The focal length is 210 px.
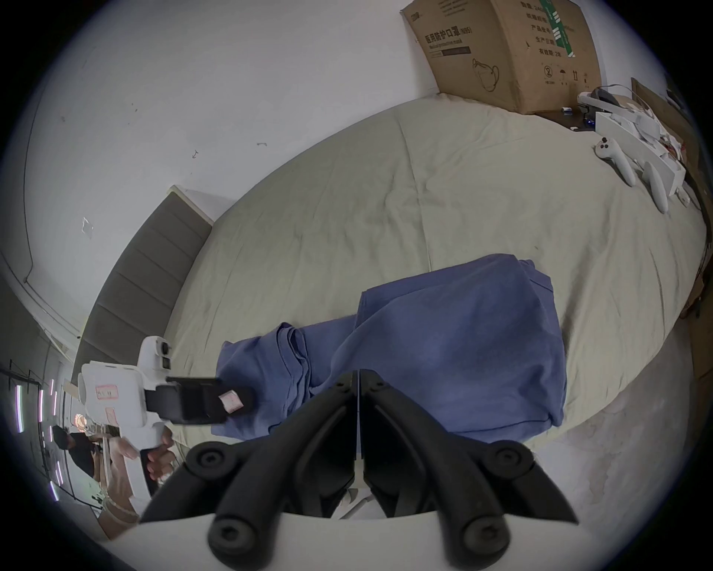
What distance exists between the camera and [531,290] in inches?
5.54

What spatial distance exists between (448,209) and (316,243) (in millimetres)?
225

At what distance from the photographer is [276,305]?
33.0 cm

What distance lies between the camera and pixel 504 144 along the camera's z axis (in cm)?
29.2

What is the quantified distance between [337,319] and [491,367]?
0.172m

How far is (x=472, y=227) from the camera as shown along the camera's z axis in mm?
236

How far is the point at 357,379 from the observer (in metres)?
0.094

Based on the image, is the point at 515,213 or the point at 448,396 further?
the point at 515,213

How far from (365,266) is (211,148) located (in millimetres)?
1144

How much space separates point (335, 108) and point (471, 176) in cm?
84.8

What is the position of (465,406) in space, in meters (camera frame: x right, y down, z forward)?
(0.084, 0.092, 0.131)

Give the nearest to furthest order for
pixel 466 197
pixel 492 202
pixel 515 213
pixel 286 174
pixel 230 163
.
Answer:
pixel 515 213, pixel 492 202, pixel 466 197, pixel 286 174, pixel 230 163

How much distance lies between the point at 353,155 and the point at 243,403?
2.038 feet

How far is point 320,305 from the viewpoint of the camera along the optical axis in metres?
0.285

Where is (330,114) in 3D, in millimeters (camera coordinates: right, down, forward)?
(-121, -805, 774)

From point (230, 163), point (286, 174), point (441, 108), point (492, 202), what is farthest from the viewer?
point (230, 163)

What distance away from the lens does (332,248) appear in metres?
0.338

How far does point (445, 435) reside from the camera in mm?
51

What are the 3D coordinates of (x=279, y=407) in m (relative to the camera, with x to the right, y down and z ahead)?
(-0.090, 0.142, 0.211)

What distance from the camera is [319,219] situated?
40.9 cm

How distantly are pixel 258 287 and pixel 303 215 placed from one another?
0.190 meters

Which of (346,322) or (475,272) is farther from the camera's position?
(346,322)

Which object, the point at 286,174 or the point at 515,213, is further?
the point at 286,174
